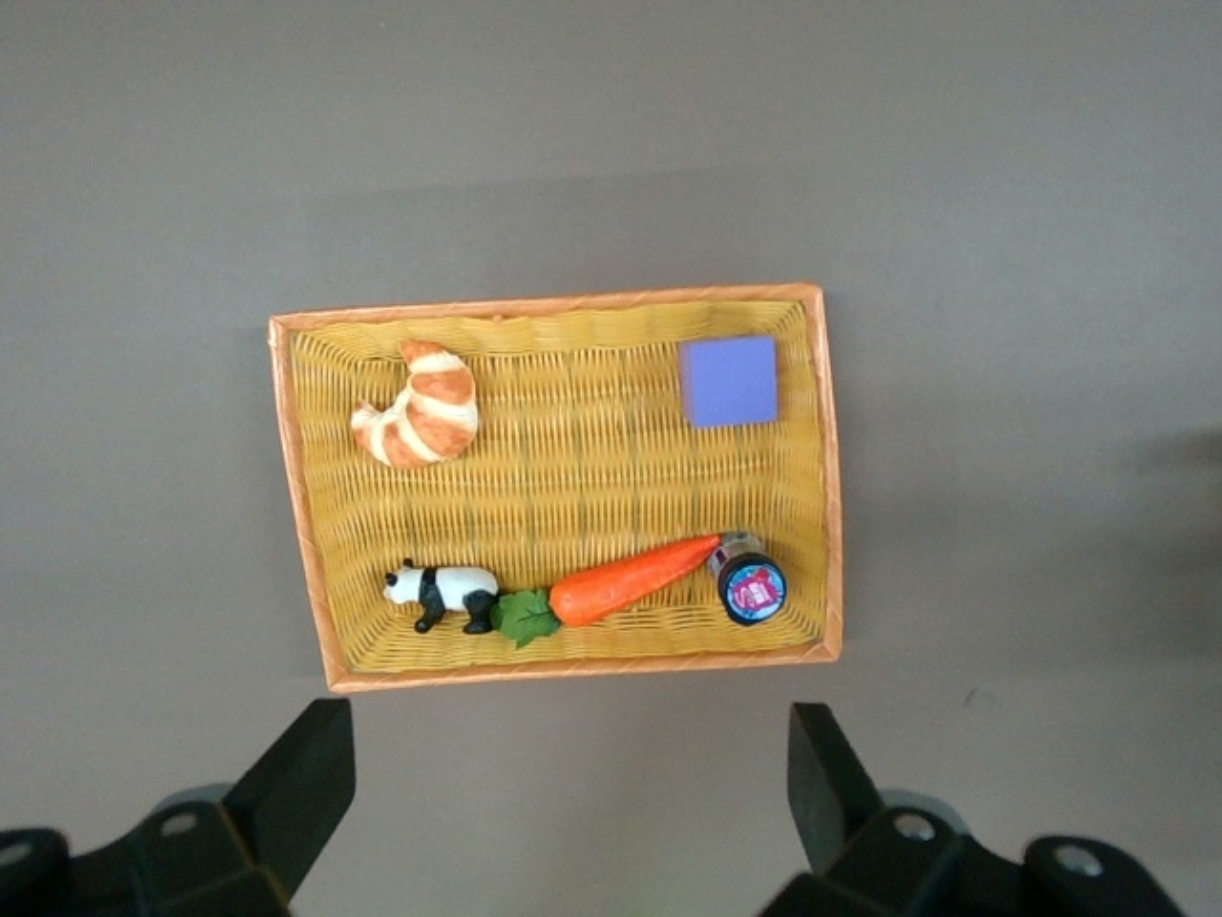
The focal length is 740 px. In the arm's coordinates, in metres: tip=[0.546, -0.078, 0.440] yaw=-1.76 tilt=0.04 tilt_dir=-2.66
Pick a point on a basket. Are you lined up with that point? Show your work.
Basket: at (583, 472)
Where the gripper would land: (592, 480)
Offset right in the image ≈ -0.007 m
Offset up in the image ≈ 0.007 m
Image right, in the arm's axes = (cos(yaw), sin(yaw)) = (cos(-1.76), sin(-1.76)) = (-0.188, -0.982)
Image up, in the arm's axes = (-sin(yaw), cos(yaw)) = (0.982, -0.188)
Move = offset right · image right + offset up · image up = -0.007 · (-0.188, -0.982) + 0.007 · (0.982, -0.188) = (0.008, 0.006) m
New position = tip + move = (0.546, -0.078) + (0.008, 0.006) = (0.554, -0.072) m
Length of the move = √(0.008² + 0.006²) = 0.010 m
Lined up (within 0.02 m)? 0.010 < 0.02, so yes
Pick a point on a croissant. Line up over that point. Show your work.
Croissant: at (430, 421)
Where the gripper would land: (592, 480)
Offset right in the image ≈ -0.117 m
Offset up in the image ≈ 0.054 m
Image right, in the arm's axes = (cos(yaw), sin(yaw)) = (cos(-1.76), sin(-1.76)) = (-0.188, -0.982)
Image up, in the arm's axes = (-sin(yaw), cos(yaw)) = (0.982, -0.188)
Move = offset right · image right + offset up · image up = -0.117 · (-0.188, -0.982) + 0.054 · (0.982, -0.188) = (0.075, 0.105) m
New position = tip + move = (0.546, -0.078) + (0.075, 0.105) = (0.621, 0.027) m
Length of the move = √(0.075² + 0.105²) = 0.129 m
Lined up before the move (within 0.02 m)? 0.129 ≥ 0.02, so no
